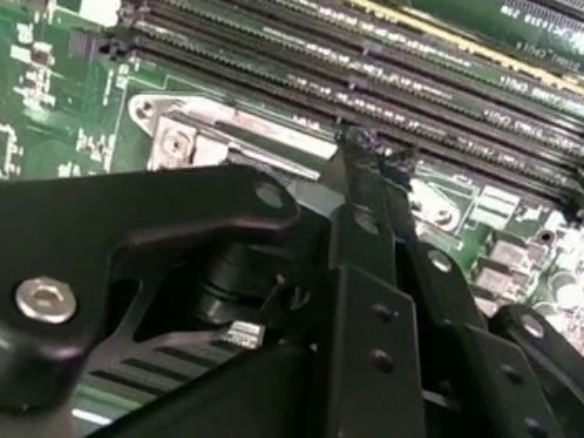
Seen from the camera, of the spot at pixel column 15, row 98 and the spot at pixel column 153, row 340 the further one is the spot at pixel column 15, row 98.
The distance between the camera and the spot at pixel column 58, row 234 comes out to 82 millimetres.
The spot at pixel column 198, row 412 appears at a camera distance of 72 millimetres.
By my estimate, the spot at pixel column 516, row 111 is 178 millimetres from the camera.
